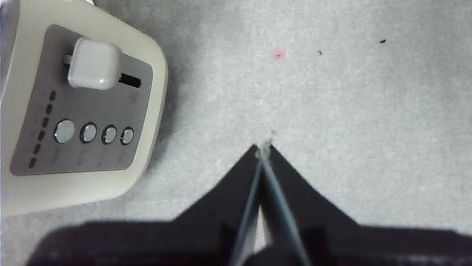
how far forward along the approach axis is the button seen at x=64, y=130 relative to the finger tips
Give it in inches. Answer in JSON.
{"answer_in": 3.1}
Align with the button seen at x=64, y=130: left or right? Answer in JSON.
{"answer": "left"}
